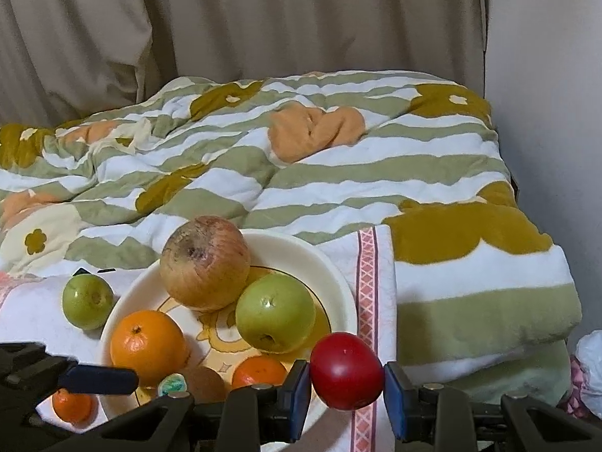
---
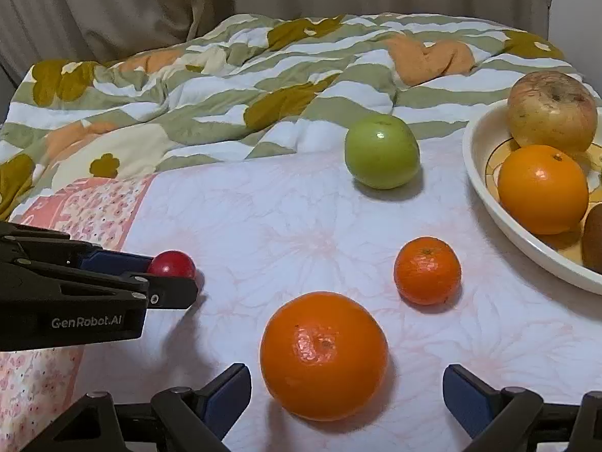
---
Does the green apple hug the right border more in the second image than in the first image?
Yes.

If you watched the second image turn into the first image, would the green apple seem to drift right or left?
Left.

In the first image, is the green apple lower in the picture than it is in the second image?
Yes.

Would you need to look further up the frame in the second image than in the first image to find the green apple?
Yes.

